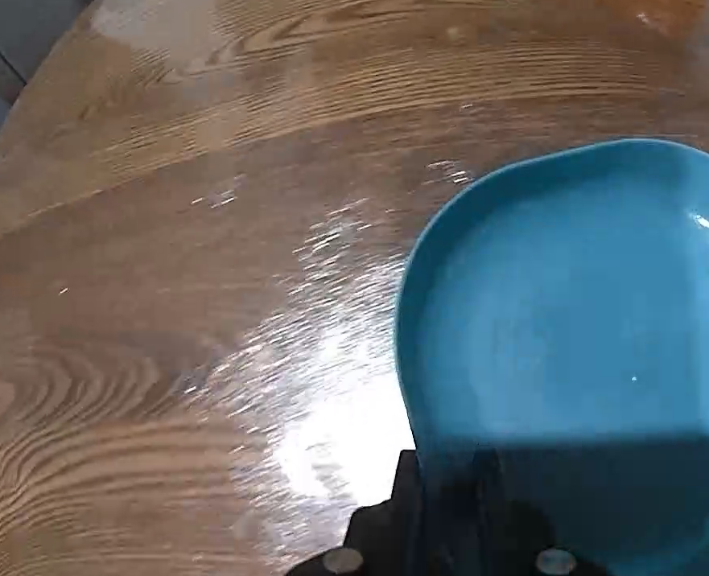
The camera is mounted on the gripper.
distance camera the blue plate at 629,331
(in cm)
About 11.7 cm from the camera.
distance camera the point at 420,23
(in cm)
About 20.0 cm from the camera.
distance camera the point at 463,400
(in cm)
About 12.1 cm from the camera.
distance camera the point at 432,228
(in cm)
About 12.7 cm from the camera.
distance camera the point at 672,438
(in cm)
About 10.5 cm from the camera.
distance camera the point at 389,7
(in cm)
About 20.9 cm from the camera.
